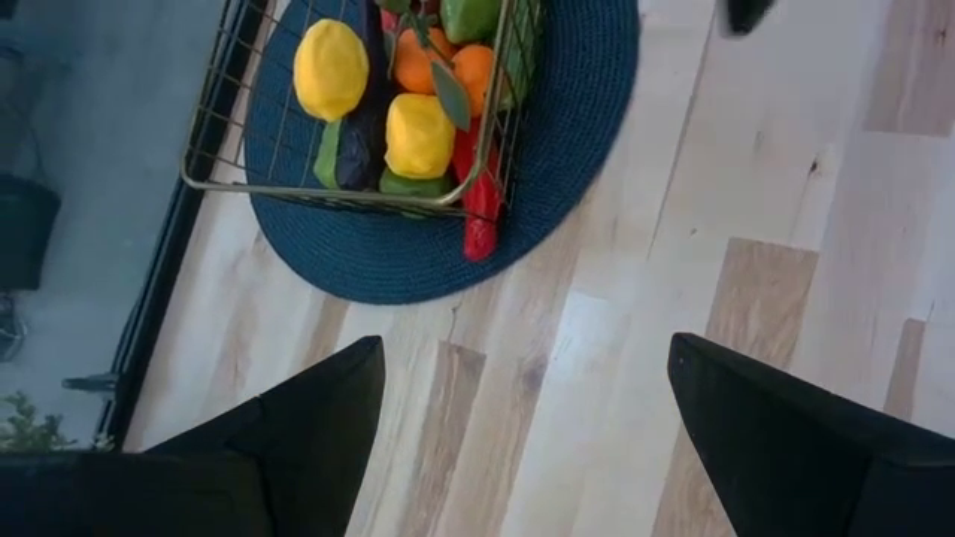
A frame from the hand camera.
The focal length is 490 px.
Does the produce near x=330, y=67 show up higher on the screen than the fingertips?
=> Yes.
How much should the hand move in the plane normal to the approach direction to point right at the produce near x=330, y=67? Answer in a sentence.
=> Move 0.113 metres left and 0.075 metres up.
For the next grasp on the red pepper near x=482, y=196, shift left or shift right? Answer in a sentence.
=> That's left.
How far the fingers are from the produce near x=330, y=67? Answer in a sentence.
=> The gap is 0.287 metres.
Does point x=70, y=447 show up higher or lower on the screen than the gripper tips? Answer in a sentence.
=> Point x=70, y=447 is lower in the 2D image.
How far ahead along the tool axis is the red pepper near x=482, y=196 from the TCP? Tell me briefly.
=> Around 0.230 metres forward.
